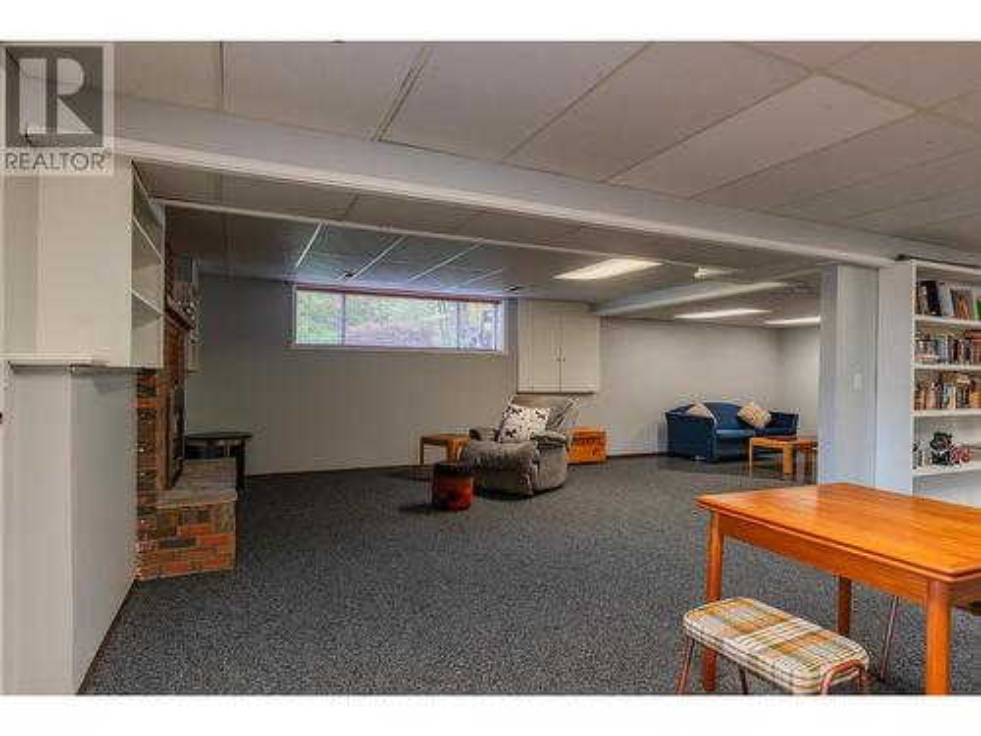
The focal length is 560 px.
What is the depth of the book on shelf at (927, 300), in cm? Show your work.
Endpoints: (928, 280), (928, 315)
Actual size ≈ 26.9 cm
Apparent size = 315 - 280 = 35 px
Depth = focal length · actual size / apparent size = 560 · 26.9 / 35 = 430.4 cm
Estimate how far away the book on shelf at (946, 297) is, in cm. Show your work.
Endpoints: (942, 283), (947, 317)
Actual size ≈ 27.2 cm
Apparent size = √((947 - 942)² + (317 - 283)²) = 34 px
Depth = focal length · actual size / apparent size = 560 · 27.2 / 34 = 448.0 cm
